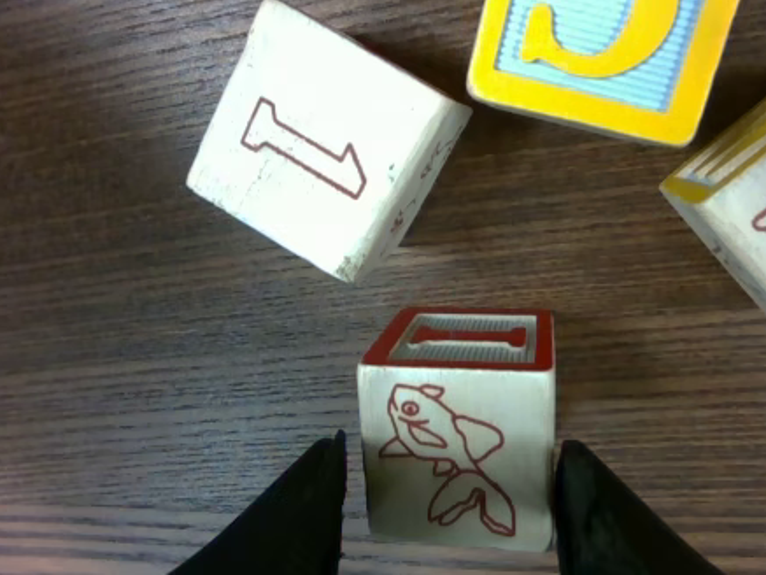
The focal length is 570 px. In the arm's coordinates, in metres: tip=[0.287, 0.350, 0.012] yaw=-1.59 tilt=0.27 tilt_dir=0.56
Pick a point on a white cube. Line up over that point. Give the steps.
White cube: pixel (333, 134)
Spot straight below the gripper: (449, 466)
Gap right in the picture ≈ -0.015 m
Gap up in the picture ≈ 0.054 m
Picture right, in the arm's axes = (cos(yaw), sin(yaw)) = (cos(-1.59), sin(-1.59)) = (-0.019, -1.000)
Picture up, in the arm's axes = (-sin(yaw), cos(yaw)) = (1.000, -0.019)
Move = gap right × picture right + gap up × picture up = -0.015 × (-0.019, -1.000) + 0.054 × (1.000, -0.019) = (0.054, 0.014) m
Target = tip + move = (0.287, 0.350) + (0.054, 0.014) = (0.341, 0.364) m
Length of the move = √(0.054² + 0.014²) = 0.056 m
Lined up before moving (within 0.02 m)? 0.056 ≥ 0.02, so no
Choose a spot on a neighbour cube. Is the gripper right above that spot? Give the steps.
Neighbour cube: pixel (458, 372)
Spot straight below the gripper: (449, 466)
Gap right in the picture ≈ 0.003 m
Gap up in the picture ≈ 0.020 m
Picture right, in the arm's axes = (cos(yaw), sin(yaw)) = (cos(-1.59), sin(-1.59)) = (-0.019, -1.000)
Picture up, in the arm's axes = (-sin(yaw), cos(yaw)) = (1.000, -0.019)
Move = gap right × picture right + gap up × picture up = 0.003 × (-0.019, -1.000) + 0.020 × (1.000, -0.019) = (0.020, -0.003) m
Target = tip + move = (0.287, 0.350) + (0.020, -0.003) = (0.307, 0.347) m
Length of the move = √(0.020² + (-0.003)²) = 0.02022 m
Lined up (within 0.02 m)? 0.02022 ≥ 0.02, so no
